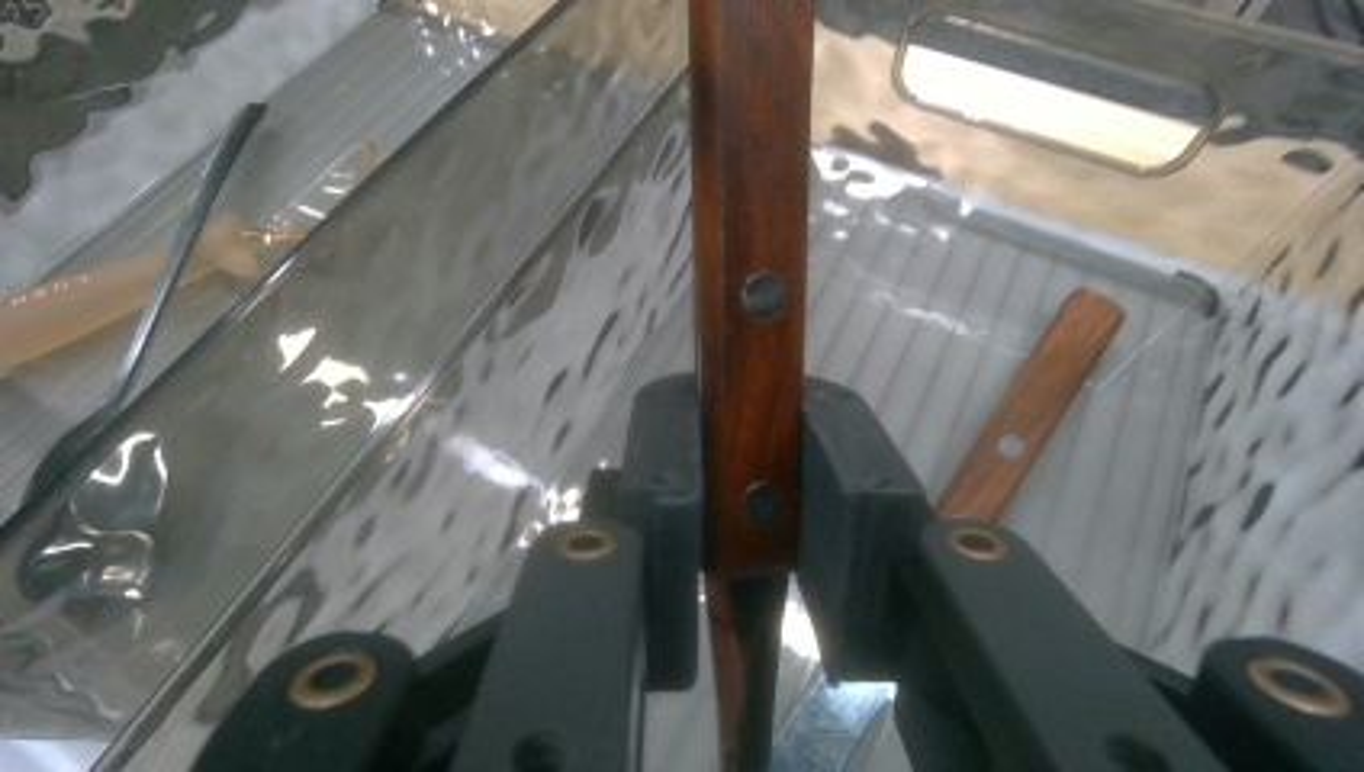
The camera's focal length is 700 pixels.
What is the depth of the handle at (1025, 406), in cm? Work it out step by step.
Real span ≈ 1.5 cm
Opposite edges: (1007, 395), (1056, 426)
Span in the image = √((1056 − 1007)² + (426 − 395)²) = 58 px
Depth = focal length × real span / span in the image = 700 × 1.5 / 58 = 18.1 cm
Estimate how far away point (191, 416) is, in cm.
12.8
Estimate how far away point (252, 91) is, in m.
0.265
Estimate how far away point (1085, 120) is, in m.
0.197
